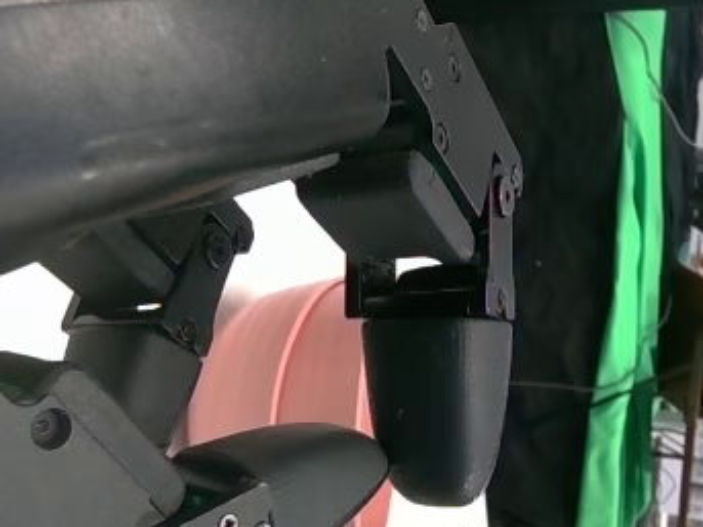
(1) depth of point (462, 232)
Use m.
Solution: 0.133m
(2) Find the depth of point (121, 255). Use m.
Solution: 0.125m
(3) depth from camera for the green cloth at (628, 197)
Use m.
Solution: 0.927m
(4) Seen from the camera, which is farther off, point (654, 267) or point (226, 128)?
Solution: Point (654, 267)
(5) What's the camera depth reading for point (476, 19)? Use m.
Solution: 0.884m
